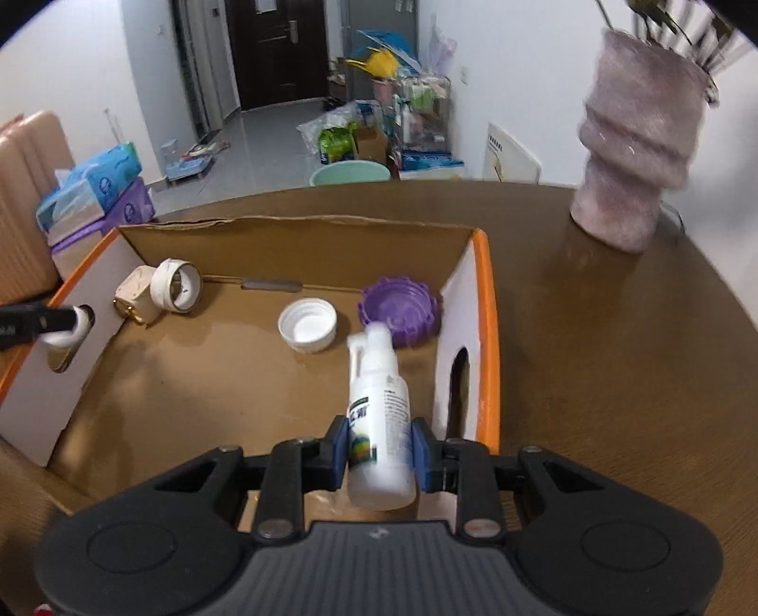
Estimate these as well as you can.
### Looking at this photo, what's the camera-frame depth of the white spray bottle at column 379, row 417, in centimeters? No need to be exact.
The white spray bottle at column 379, row 417 sits about 13cm away.

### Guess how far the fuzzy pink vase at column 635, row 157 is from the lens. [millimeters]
I'd estimate 236mm.

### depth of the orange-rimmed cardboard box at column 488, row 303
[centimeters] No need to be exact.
That's 17cm.

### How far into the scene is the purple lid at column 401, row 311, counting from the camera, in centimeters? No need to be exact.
Looks like 24cm.

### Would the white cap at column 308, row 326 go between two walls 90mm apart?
Yes

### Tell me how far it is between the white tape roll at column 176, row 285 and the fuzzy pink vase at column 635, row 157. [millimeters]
Roughly 428mm.

